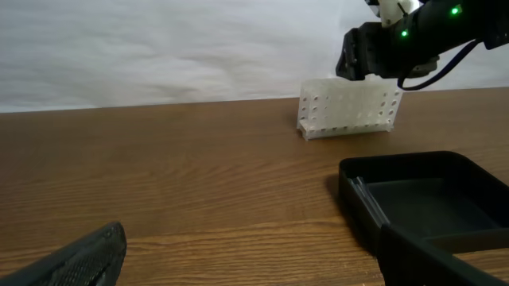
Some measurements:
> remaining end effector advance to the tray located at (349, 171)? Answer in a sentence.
Measured along the approach axis, the fingertips are short of the tray located at (349, 171) by 24.0 cm.
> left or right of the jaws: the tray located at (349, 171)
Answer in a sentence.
Relative to my fingers, the tray located at (349, 171) is on my right.
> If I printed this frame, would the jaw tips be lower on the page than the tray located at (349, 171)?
Yes.
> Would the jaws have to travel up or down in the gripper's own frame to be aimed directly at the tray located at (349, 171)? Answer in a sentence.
In the gripper's own frame, the vertical direction toward the tray located at (349, 171) is down.
